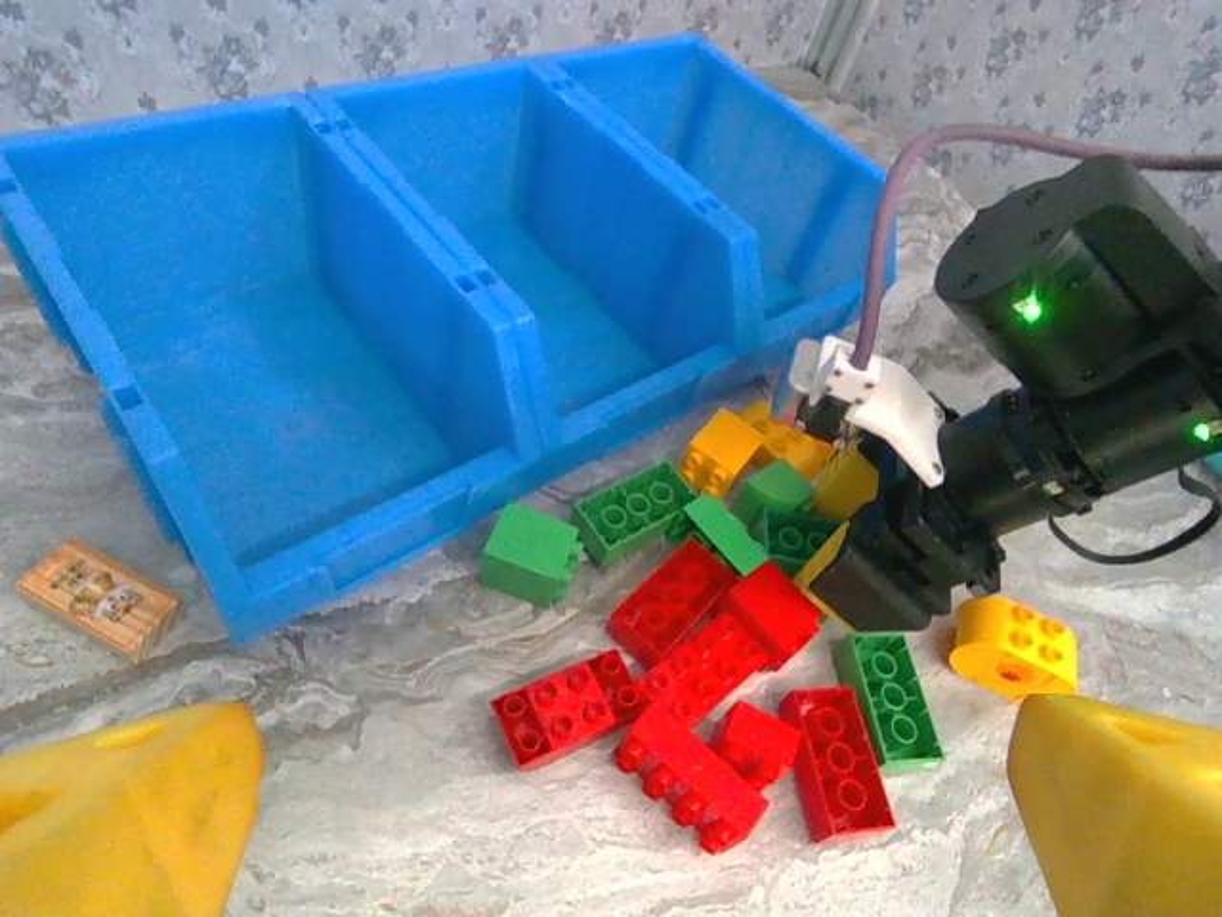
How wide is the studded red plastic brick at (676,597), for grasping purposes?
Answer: 3.1 centimeters.
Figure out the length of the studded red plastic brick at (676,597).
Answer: 6.8 centimeters.
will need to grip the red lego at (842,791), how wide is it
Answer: 3.7 centimeters.
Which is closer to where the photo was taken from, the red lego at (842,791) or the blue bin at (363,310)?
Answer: The red lego.
